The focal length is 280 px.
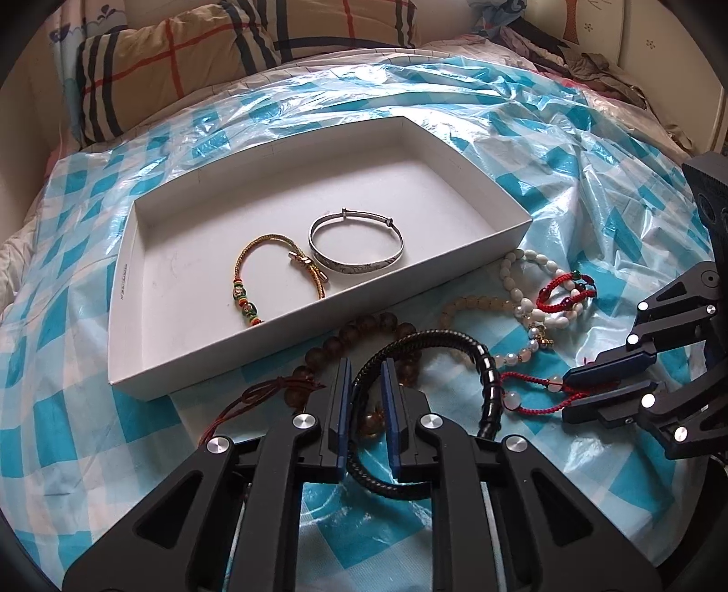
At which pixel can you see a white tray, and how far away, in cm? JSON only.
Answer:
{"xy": [137, 292], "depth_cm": 16.6}

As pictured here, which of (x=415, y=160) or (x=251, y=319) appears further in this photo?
(x=415, y=160)

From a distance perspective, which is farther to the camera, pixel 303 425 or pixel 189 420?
pixel 189 420

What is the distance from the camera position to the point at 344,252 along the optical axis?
0.626ft

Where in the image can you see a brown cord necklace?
[255, 396]

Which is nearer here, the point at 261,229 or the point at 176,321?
the point at 176,321

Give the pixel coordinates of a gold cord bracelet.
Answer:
(255, 283)

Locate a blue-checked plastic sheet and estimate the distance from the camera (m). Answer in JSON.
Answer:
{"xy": [569, 150], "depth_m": 0.239}

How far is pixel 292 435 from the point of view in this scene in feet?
0.238

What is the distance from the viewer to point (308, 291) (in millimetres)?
174

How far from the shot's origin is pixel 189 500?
0.154 ft

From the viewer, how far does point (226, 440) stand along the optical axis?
0.067 metres

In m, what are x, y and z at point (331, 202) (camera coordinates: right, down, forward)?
(-0.025, -0.077, 0.221)

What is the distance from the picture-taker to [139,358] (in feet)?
0.461

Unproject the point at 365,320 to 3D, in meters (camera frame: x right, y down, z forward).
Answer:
(0.002, 0.013, 0.154)

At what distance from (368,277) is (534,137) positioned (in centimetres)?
31.2

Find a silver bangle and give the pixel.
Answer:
(357, 248)

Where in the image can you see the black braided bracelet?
(460, 339)

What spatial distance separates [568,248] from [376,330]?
6.73 inches

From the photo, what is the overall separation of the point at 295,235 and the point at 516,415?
186mm

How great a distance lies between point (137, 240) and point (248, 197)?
4.39 inches

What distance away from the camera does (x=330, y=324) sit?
0.489ft

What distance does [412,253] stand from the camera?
0.627 ft
